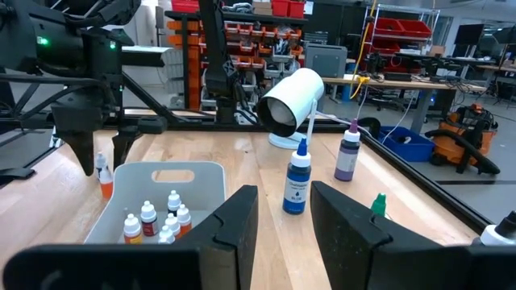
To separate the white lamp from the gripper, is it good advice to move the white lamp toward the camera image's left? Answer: no
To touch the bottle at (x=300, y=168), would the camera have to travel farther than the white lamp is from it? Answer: no
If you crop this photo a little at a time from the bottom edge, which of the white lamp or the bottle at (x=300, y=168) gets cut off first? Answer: the bottle
